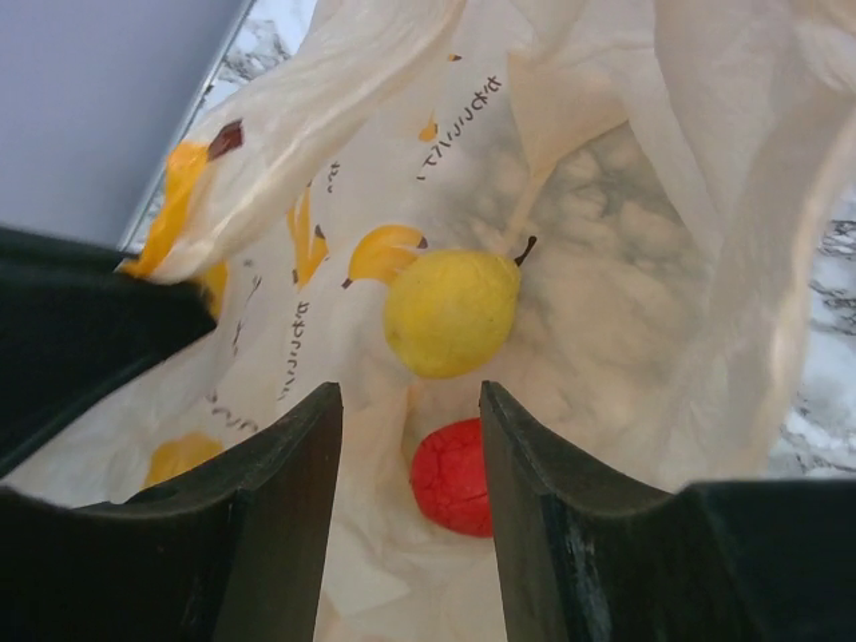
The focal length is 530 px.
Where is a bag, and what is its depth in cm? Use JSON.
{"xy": [452, 161], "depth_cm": 35.6}
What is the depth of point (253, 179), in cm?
9.3
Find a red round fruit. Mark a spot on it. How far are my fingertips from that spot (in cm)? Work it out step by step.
Where the fingertips would meet: pixel (410, 393), depth ≈ 14.9 cm
Red round fruit: pixel (447, 471), depth ≈ 27.9 cm
Forward = object depth − fingertip depth = 27.9 − 14.9 = 13.0 cm
Right of the fingertips ≈ 1.4 cm
Down from the fingertips ≈ 5.9 cm
Total distance = √(forward² + right² + down²) = √(13.0² + 1.4² + 5.9²) = 14.3 cm
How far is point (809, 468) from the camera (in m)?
0.265
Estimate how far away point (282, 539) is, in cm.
8.5
